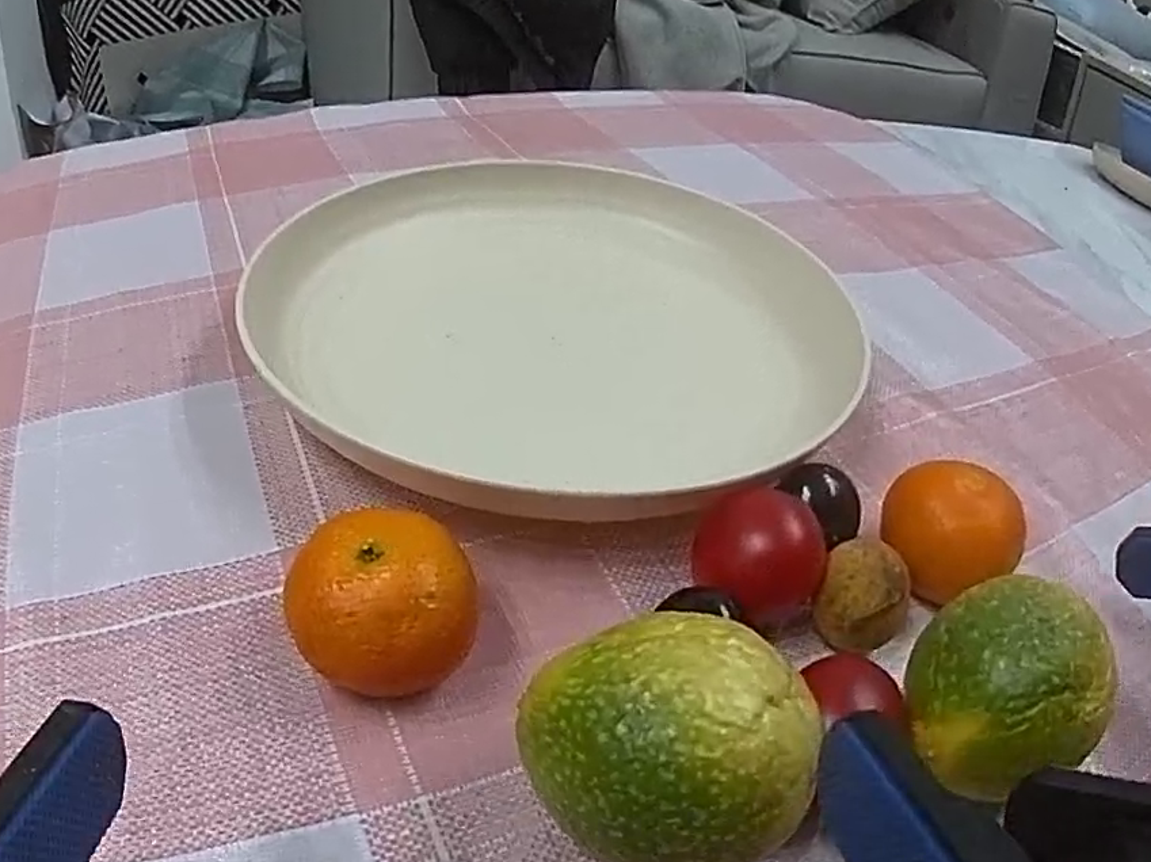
Question: which way does the plate at x=555, y=197 need to move to get to the orange at x=381, y=620? left or right?
Answer: Left.

Question: If the orange at x=381, y=620 is the reference, is the plate at x=555, y=197 farther from the camera or closer?
Answer: Farther.

Question: In the image, to move the orange at x=381, y=620 to the plate at x=555, y=197, is the direction down or up?
Answer: Up.

Question: Is the orange at x=381, y=620 thinner than 9.5 centimetres across?
Answer: Yes.

